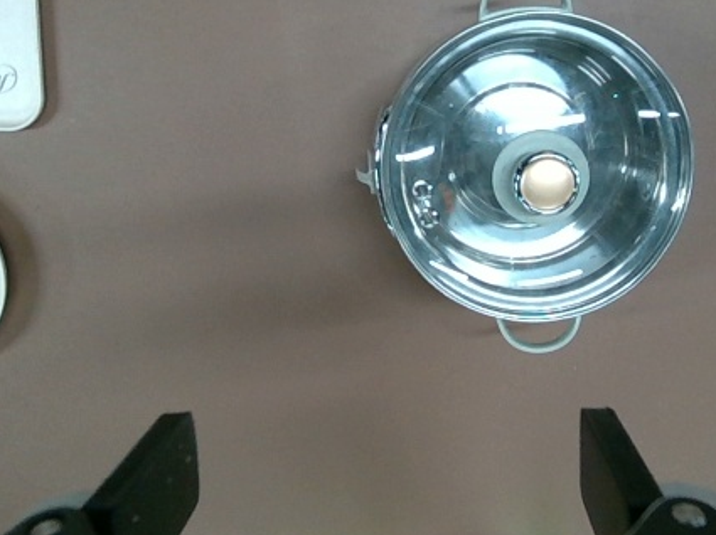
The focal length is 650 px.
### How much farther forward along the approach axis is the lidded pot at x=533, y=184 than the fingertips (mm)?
292 millimetres

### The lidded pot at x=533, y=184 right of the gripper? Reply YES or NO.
YES

